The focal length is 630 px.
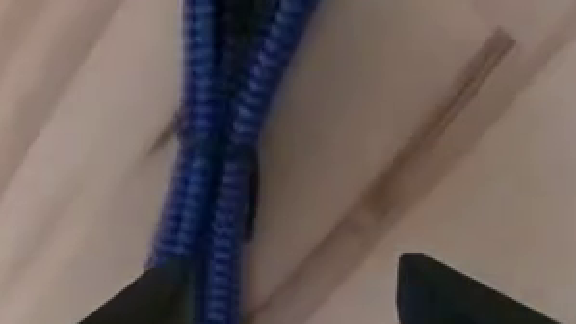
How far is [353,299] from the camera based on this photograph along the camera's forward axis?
122 mm

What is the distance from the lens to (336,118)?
116mm

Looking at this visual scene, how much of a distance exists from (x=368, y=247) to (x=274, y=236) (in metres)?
0.02

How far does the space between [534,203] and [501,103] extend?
19 mm

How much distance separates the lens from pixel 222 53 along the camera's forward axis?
10.7 centimetres

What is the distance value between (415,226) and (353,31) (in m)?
0.04

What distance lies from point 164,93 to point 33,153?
0.03 m

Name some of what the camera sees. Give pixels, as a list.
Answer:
- blue usb cable (237, 114)

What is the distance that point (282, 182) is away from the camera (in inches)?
4.69

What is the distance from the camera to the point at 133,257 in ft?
0.41

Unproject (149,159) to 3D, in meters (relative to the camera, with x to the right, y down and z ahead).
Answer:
(-0.027, -0.001, 0.122)

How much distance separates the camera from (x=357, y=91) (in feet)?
0.37

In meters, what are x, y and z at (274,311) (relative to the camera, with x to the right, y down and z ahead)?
(-0.003, 0.030, 0.124)

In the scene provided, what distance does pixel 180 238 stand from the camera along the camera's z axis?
0.371 feet

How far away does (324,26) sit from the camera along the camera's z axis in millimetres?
112
